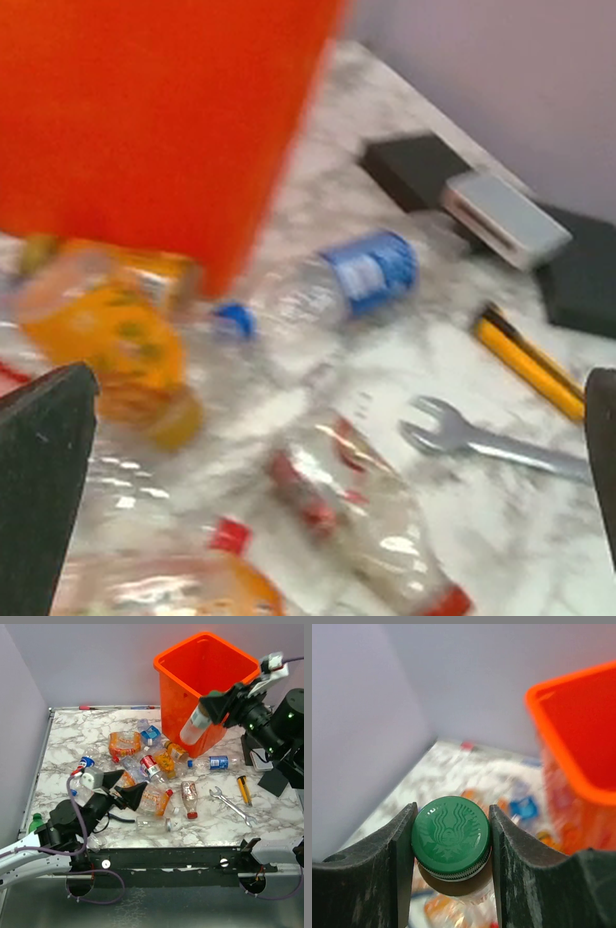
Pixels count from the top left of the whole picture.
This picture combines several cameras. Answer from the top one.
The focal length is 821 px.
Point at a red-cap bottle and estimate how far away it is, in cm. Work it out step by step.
Position in the image: (360, 527)
Opposite edges: (338, 560), (412, 493)
Span in pixels = √((412 − 338)² + (560 − 493)²) = 100 px
Actual span ≈ 6.0 cm
Depth = focal length × actual span / span in pixels = 821 × 6.0 / 100 = 49.3 cm
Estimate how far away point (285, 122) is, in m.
0.519
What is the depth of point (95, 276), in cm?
41.9
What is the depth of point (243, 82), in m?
0.488
